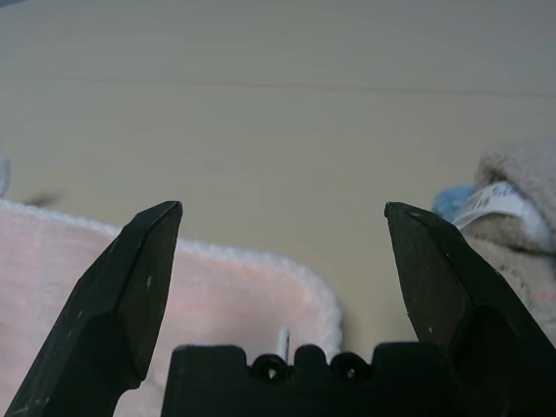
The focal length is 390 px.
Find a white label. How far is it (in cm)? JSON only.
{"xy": [498, 198], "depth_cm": 16.6}
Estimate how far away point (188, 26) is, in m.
0.672
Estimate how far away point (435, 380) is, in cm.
6.0
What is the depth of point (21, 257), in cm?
22.4
